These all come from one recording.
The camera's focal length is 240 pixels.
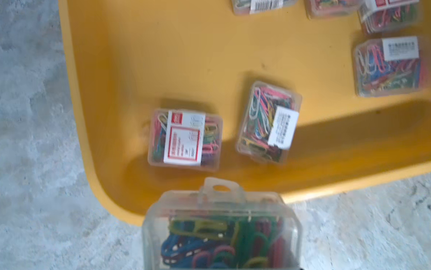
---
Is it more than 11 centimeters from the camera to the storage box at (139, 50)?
Yes
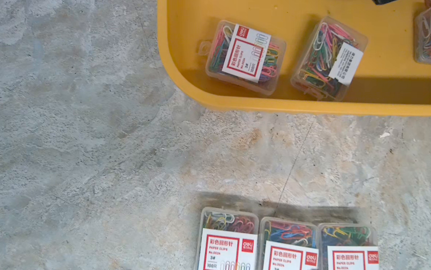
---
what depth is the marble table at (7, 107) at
Roughly 24.6 centimeters from the viewpoint.
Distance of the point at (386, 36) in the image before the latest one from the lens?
Depth: 25.3 centimeters.
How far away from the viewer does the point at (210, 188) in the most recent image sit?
The depth is 24.2 centimeters.
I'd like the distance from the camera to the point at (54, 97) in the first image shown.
26.3 centimeters.
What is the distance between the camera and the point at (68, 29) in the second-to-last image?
Its depth is about 19.0 centimeters.
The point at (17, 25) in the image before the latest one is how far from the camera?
The point at (17, 25) in the image before the latest one sits about 26.6 centimeters away.
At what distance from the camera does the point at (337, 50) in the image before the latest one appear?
26.0 centimeters or so.
